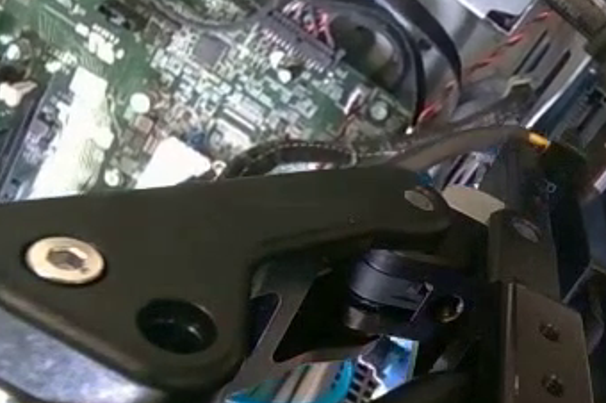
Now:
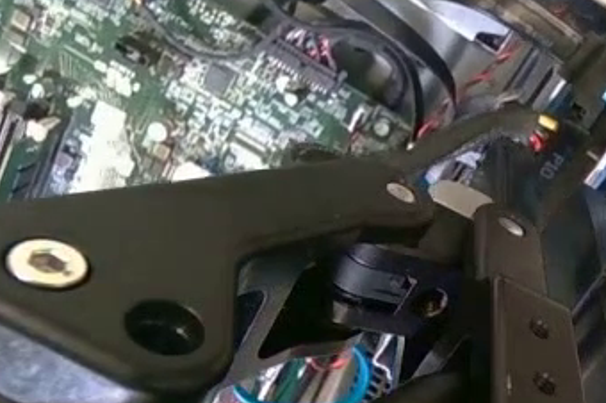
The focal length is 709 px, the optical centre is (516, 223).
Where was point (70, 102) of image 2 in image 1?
[48, 67]
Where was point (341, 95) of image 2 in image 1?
[338, 74]
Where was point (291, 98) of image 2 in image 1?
[284, 75]
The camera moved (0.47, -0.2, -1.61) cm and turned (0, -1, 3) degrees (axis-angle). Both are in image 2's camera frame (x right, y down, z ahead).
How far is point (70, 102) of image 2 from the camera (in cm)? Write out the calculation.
Match in image 1: (48, 67)
Lens distortion: too large to triangulate
Depth by eye ≈ 32.2 cm
